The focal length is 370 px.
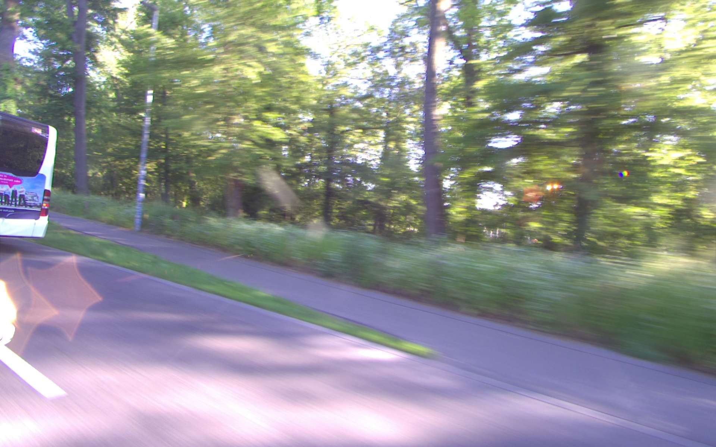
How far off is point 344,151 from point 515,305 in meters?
10.1

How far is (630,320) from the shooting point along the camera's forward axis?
5825 millimetres

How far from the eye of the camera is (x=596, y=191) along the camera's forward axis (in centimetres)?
1110

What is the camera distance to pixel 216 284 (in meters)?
7.26

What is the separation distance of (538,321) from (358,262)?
12.8 feet

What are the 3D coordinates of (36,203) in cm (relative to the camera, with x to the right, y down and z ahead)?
(-664, -60, 756)

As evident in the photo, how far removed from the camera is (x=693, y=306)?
5.48 metres

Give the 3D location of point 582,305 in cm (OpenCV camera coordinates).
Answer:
(381, 119, 631)

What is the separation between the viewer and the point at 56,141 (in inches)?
303

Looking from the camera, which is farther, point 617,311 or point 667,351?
point 617,311

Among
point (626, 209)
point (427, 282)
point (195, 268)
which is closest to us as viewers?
point (427, 282)

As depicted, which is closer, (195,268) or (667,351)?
(667,351)

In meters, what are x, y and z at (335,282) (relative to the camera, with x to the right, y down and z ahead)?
(-0.60, 1.16, 8.94)

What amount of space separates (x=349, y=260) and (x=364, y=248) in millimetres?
482

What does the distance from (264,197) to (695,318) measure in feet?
62.7

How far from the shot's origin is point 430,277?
7705 millimetres

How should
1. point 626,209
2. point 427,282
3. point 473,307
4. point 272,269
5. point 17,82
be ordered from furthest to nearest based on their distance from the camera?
point 17,82, point 626,209, point 272,269, point 427,282, point 473,307

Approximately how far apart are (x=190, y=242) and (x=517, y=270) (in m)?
10.9

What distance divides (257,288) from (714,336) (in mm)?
7582

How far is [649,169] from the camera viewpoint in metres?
9.90

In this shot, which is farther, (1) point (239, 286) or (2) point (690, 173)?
(2) point (690, 173)

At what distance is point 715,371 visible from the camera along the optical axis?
5.06 metres

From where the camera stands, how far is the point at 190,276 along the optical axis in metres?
7.61
